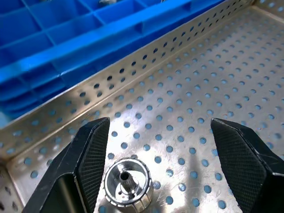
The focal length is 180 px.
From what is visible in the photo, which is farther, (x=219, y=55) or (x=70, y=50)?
(x=219, y=55)

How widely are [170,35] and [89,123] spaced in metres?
0.149

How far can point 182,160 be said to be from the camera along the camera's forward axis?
0.162m

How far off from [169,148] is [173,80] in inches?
3.26

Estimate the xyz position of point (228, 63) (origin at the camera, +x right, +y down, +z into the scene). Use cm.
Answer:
(11.7, -5.7, 22.7)

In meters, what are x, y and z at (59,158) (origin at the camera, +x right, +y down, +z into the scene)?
(-0.029, 0.019, 0.065)

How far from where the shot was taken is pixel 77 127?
17.7cm

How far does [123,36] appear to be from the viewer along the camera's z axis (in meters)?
0.177

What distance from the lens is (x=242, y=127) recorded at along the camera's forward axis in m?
0.081

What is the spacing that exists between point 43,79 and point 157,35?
12.9 cm

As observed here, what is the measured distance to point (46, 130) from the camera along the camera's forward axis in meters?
0.164

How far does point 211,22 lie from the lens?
0.240 m

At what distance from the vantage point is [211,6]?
0.227 metres

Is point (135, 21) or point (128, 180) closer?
point (128, 180)

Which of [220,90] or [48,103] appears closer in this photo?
[48,103]

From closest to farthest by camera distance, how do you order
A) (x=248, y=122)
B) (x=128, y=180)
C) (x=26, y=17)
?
(x=128, y=180)
(x=248, y=122)
(x=26, y=17)

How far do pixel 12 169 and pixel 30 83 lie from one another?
78mm

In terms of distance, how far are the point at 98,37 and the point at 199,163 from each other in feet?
0.478

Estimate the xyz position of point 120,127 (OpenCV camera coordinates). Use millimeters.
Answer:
(-18, 20, 177)

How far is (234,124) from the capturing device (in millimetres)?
85

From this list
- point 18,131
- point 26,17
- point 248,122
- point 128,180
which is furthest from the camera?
point 26,17

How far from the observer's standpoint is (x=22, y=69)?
0.133 meters

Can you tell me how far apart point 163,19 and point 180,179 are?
159mm
